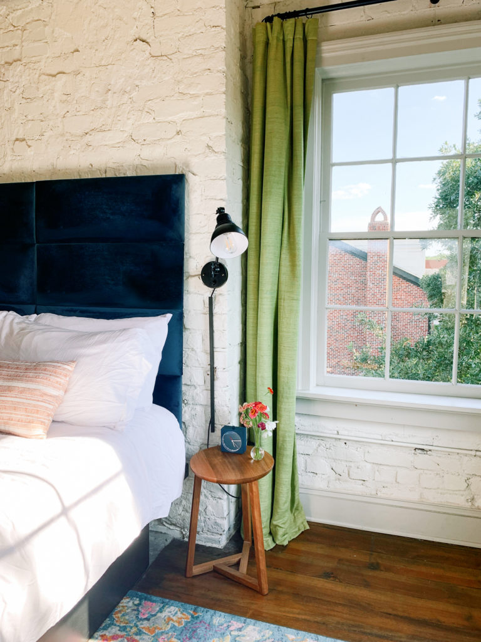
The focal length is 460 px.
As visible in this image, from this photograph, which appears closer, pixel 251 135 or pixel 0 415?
pixel 0 415

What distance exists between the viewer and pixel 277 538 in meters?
2.35

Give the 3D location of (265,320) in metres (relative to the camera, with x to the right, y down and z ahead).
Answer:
(0.13, 0.00, 2.32)

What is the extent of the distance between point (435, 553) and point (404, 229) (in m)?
1.66

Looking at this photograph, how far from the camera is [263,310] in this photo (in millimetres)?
2314

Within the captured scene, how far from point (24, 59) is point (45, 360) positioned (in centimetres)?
169

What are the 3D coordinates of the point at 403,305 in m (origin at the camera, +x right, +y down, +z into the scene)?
(0.89, -0.08, 2.51)

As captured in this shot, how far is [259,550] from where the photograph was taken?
1946mm

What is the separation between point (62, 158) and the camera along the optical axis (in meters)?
2.48

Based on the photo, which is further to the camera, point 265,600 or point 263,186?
point 263,186

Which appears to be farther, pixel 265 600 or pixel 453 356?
pixel 453 356

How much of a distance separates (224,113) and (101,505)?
174 centimetres

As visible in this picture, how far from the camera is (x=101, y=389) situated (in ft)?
6.18

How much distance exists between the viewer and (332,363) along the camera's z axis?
2.65m

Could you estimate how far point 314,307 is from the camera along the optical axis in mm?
2553

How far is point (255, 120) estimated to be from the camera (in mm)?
2285

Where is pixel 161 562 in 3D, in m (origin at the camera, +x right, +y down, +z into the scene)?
(-0.37, 1.15, 2.18)

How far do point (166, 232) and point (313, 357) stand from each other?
1.05 metres

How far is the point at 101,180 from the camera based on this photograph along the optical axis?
2.31 m

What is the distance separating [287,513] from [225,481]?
2.32 ft

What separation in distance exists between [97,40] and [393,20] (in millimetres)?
1480
